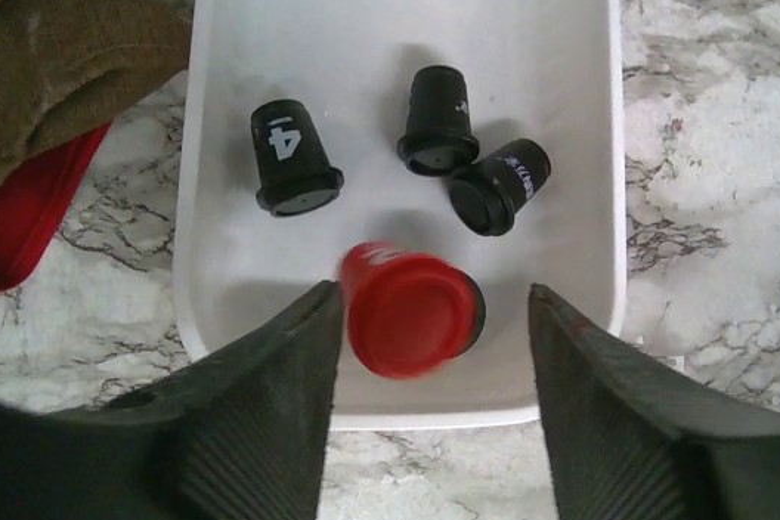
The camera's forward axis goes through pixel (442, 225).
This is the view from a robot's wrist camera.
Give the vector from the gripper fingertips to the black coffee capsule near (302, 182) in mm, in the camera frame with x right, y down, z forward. (-49, -35, 78)
